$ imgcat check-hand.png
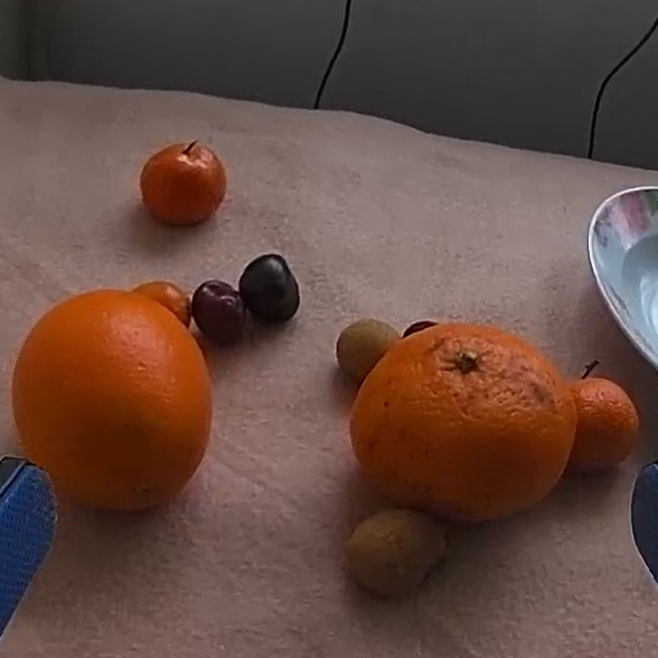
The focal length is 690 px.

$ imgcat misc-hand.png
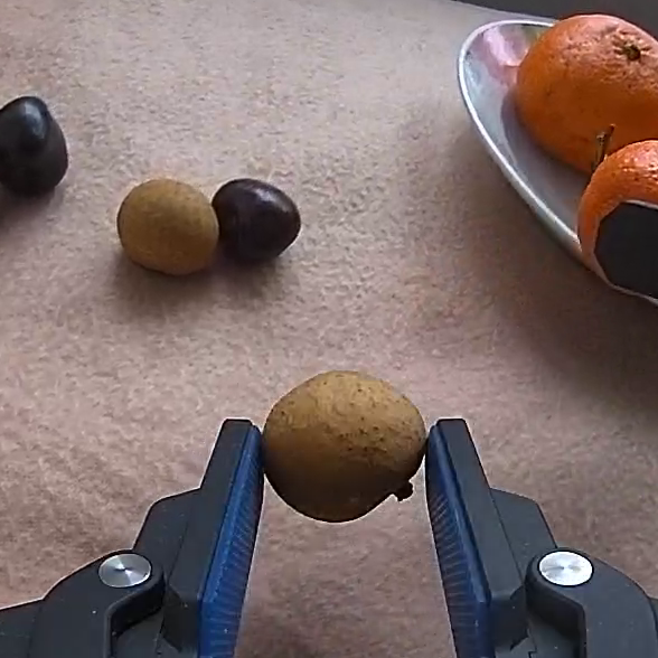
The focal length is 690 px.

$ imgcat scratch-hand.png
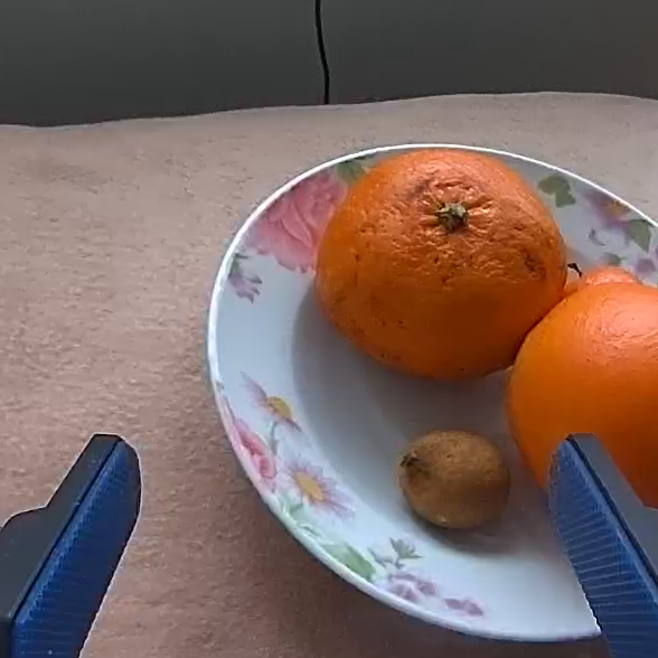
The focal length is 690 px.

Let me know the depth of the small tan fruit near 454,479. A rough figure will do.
About 17 centimeters.
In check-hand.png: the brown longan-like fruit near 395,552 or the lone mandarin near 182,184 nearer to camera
The brown longan-like fruit.
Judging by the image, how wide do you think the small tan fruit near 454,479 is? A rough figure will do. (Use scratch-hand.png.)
About 3 centimeters.
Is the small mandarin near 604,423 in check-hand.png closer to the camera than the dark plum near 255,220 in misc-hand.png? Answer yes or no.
No.
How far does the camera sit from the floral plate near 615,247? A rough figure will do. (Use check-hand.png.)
About 32 centimeters.
